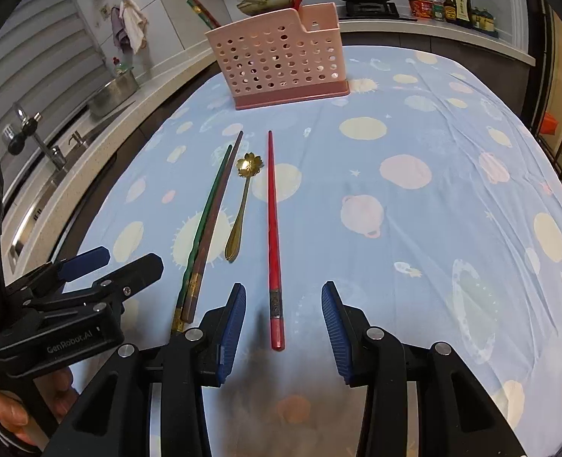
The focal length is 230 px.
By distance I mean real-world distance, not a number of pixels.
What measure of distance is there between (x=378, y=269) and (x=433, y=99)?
28.1 cm

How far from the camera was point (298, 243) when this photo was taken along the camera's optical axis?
173mm

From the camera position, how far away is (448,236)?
141 mm

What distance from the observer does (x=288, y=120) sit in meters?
0.279

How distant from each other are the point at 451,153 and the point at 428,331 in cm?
17.6

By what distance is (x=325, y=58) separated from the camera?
252mm

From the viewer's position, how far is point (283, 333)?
5.35 inches

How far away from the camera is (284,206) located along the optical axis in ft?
0.646

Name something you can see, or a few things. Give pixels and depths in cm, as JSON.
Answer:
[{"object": "holder", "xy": [277, 59], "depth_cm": 26.0}, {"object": "red chopstick", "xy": [273, 238], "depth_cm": 17.9}]

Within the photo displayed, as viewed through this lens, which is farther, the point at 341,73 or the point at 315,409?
the point at 341,73

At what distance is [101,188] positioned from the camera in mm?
374

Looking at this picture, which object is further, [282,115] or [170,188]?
[282,115]

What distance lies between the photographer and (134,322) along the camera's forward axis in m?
0.168

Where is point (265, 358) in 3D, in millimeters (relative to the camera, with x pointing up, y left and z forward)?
(-81, 10, 130)

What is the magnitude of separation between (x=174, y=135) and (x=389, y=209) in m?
0.361

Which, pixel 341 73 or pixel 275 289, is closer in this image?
pixel 275 289

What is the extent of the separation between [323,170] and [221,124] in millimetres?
202

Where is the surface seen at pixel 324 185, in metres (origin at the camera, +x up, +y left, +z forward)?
(0.038, -0.037, 0.200)
